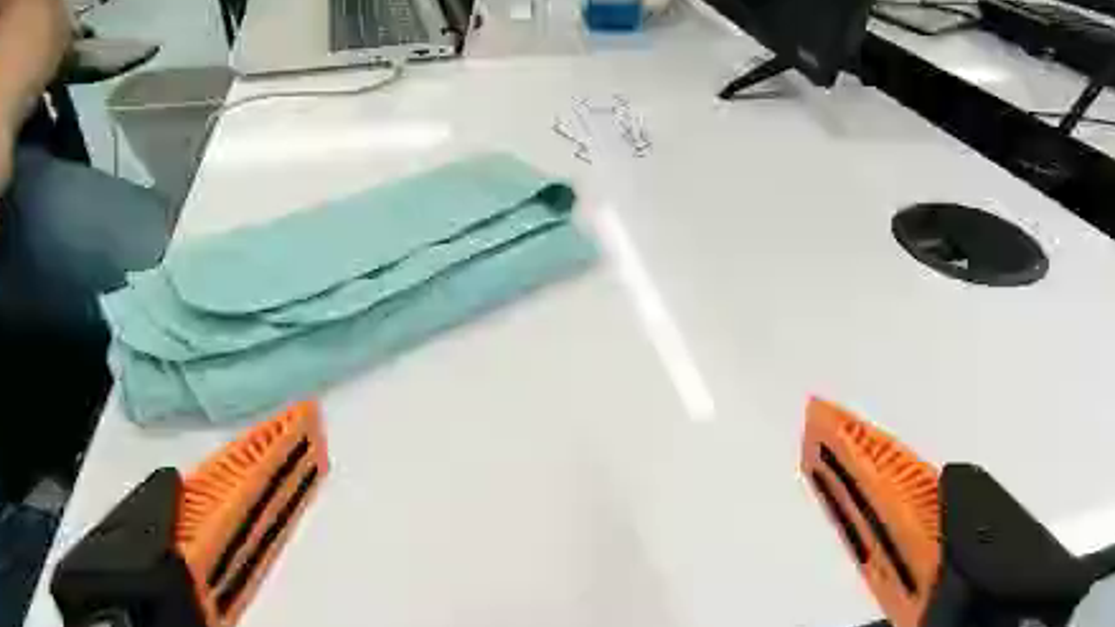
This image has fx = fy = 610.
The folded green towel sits 31.7cm from the camera.
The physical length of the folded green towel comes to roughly 25.1cm.
